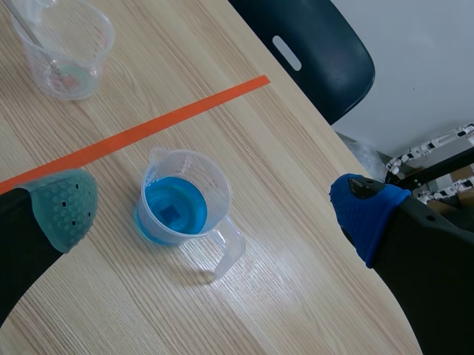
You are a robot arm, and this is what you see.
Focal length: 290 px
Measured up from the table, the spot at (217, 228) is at 79 millimetres.
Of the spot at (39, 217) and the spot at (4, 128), the spot at (39, 217) is higher.
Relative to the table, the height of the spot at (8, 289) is 243 millimetres.
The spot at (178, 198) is 18 millimetres above the table.
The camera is 346 millimetres above the table.
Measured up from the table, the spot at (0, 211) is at 255 millimetres.
